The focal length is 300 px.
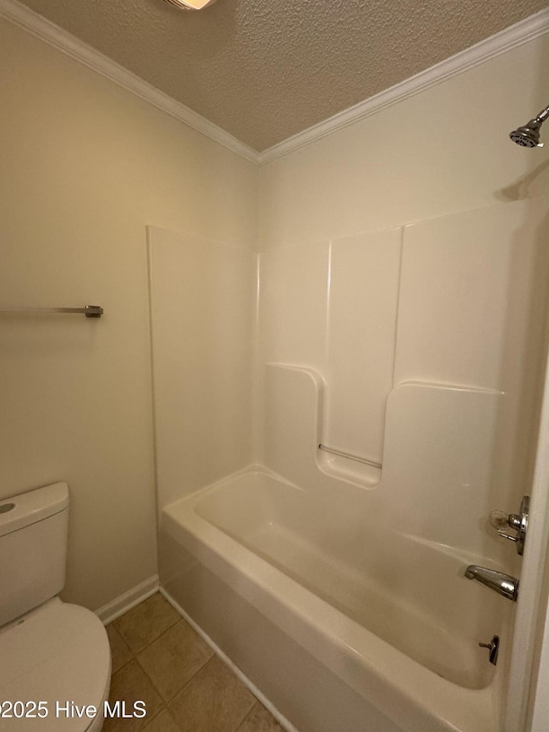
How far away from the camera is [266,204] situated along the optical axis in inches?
72.0

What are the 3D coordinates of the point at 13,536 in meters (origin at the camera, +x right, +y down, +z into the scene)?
(-0.87, 0.57, 1.00)

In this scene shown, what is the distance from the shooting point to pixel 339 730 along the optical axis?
3.00 ft

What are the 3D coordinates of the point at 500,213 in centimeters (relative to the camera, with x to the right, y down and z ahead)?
(83, -56, 111)

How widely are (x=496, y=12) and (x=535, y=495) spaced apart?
4.85 feet

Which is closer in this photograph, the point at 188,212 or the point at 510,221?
the point at 510,221

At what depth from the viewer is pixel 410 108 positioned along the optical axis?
1.28 m

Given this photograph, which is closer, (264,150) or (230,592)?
(230,592)

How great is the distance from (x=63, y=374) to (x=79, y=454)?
1.15 ft

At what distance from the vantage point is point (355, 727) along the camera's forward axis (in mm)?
876

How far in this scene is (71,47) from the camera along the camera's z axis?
3.55 ft

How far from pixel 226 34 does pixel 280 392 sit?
156 centimetres

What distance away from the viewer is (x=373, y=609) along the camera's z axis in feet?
4.54

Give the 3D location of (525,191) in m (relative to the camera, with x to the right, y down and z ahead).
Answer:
(0.90, -0.63, 1.09)

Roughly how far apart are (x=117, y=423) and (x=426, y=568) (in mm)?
1515

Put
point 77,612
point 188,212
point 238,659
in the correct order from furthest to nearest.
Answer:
point 188,212 → point 238,659 → point 77,612

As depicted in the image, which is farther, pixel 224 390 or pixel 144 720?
pixel 224 390

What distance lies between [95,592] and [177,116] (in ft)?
7.44

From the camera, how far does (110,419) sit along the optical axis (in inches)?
53.0

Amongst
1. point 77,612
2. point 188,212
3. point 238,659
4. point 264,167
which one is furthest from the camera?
point 264,167

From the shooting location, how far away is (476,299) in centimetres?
119

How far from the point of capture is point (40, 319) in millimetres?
1123

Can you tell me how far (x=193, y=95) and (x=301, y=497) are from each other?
6.90 feet
